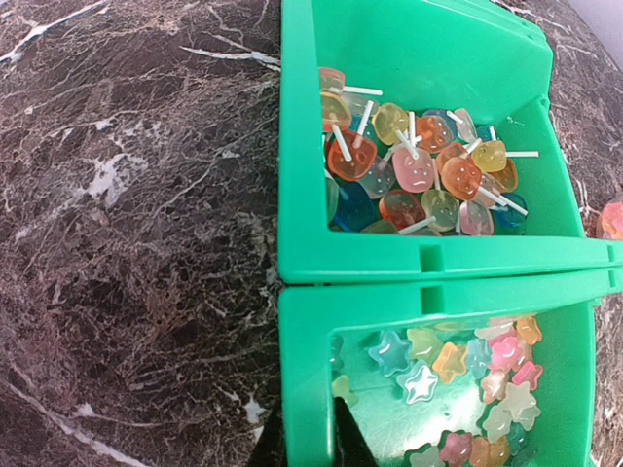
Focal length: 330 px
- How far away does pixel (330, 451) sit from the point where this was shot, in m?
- Around 0.063 m.
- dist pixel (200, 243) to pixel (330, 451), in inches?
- That's roughly 4.2 in.
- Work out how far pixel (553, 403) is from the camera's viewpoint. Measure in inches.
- Estimated at 5.2 in.
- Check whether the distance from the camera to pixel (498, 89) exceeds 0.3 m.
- no
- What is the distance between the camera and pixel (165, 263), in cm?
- It's roughly 14.1 cm from the lens.
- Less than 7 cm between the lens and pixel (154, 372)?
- no
